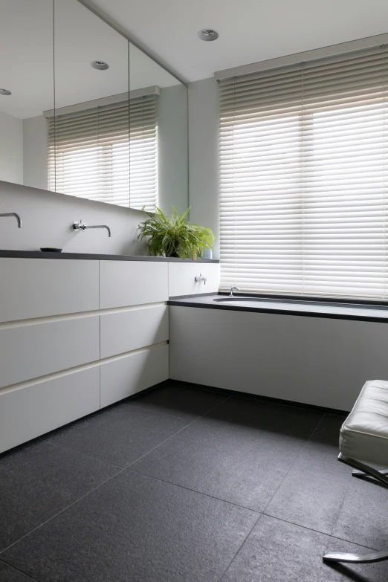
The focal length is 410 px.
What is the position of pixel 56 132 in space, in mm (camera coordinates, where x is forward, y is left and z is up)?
(2510, 849, 980)

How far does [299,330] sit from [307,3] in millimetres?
2131

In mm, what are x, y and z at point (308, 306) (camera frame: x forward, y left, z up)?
(2977, -843, -115)

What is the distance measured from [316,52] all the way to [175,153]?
1.38 m

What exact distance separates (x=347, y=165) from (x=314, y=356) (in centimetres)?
161

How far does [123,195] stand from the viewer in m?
3.07

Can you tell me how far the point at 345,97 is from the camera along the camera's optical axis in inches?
123

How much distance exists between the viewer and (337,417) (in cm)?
236

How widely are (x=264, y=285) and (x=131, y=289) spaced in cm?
139

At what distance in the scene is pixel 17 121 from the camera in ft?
7.51

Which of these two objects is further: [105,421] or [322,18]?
[322,18]

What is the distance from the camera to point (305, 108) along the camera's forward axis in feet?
10.8

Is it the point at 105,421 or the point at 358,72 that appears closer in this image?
the point at 105,421

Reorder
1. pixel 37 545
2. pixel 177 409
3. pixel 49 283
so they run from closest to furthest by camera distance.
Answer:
1. pixel 37 545
2. pixel 49 283
3. pixel 177 409

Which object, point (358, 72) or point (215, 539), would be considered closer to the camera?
point (215, 539)

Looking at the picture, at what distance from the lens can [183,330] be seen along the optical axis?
2900mm

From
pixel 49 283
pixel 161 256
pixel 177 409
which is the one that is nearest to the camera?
pixel 49 283

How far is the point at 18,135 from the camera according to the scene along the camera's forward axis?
230 cm

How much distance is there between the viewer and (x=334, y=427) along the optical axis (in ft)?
7.30

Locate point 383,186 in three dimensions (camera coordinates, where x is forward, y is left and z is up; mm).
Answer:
(3021, -1415, 775)

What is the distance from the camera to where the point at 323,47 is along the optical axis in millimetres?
3145

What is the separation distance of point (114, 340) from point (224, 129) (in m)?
2.26

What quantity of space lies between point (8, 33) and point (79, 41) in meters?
0.60
